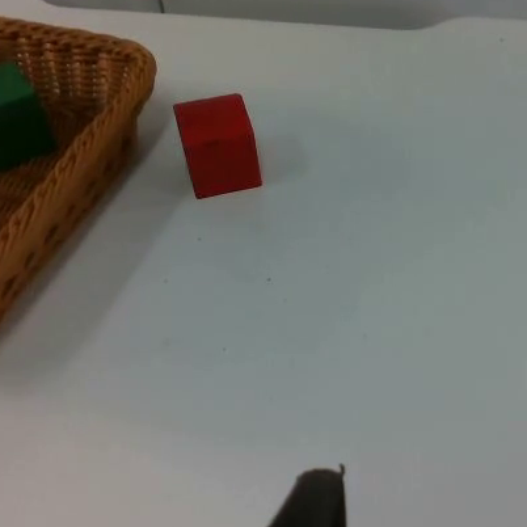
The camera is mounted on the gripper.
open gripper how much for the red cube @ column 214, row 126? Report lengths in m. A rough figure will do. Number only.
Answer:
0.05
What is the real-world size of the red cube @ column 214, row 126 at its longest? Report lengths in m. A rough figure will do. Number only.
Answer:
0.07
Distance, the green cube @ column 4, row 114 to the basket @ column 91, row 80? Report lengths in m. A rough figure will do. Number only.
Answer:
0.08
